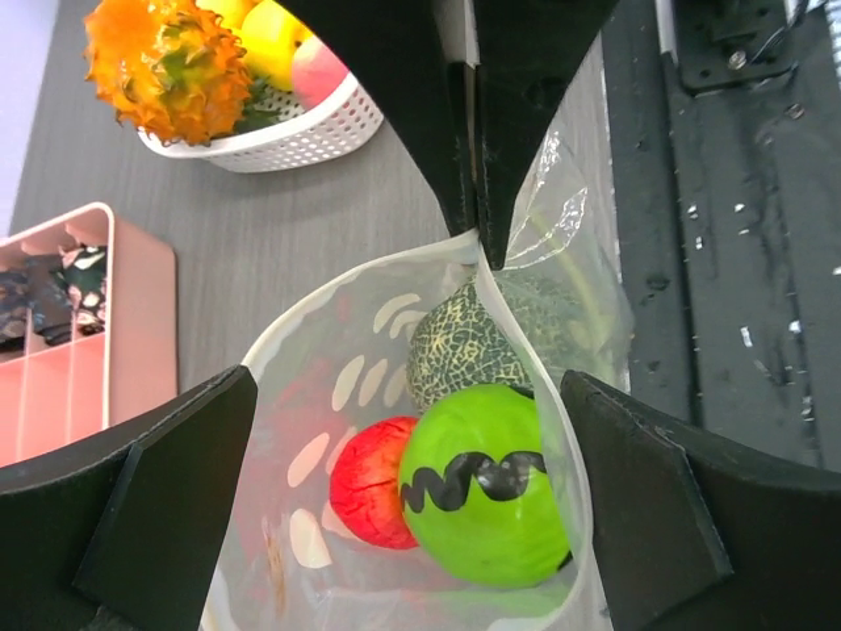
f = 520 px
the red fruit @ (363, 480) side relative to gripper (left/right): left
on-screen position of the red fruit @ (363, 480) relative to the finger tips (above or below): below
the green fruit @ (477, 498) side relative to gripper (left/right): right
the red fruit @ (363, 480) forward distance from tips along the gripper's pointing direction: 0.016 m
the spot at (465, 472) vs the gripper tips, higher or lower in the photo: lower
